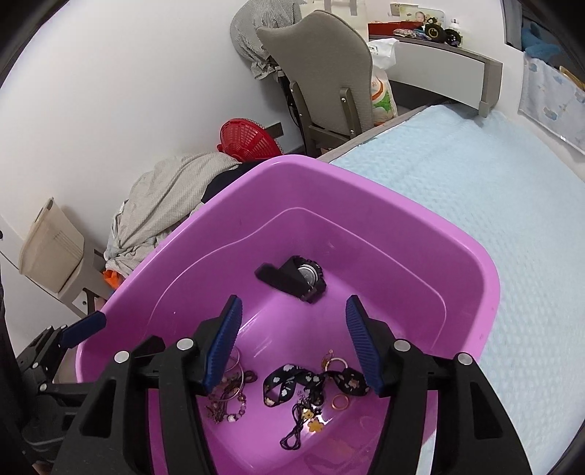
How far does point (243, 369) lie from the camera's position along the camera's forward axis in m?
0.280

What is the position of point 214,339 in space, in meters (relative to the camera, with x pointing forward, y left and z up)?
(0.085, 0.034, -0.038)

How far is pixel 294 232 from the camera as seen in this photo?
28.8 cm

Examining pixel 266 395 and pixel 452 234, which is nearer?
pixel 452 234

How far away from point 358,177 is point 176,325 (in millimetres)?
258

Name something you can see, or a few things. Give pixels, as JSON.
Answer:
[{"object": "silver bangles", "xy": [234, 365]}]

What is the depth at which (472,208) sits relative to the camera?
1.104 ft

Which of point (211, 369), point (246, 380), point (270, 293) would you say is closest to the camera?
point (211, 369)

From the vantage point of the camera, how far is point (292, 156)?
0.713 ft

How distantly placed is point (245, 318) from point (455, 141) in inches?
26.57

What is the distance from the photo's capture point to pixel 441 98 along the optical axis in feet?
1.826

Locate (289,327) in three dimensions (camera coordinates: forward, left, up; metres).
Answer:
(0.303, 0.006, -0.111)

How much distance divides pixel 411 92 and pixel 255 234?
861 mm

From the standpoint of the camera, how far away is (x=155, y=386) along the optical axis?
6.4 centimetres

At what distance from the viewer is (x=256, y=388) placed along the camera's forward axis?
0.856 feet

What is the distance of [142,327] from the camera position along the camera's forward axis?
199mm

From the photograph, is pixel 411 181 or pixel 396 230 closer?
pixel 396 230

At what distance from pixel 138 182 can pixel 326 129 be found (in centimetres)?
88.1
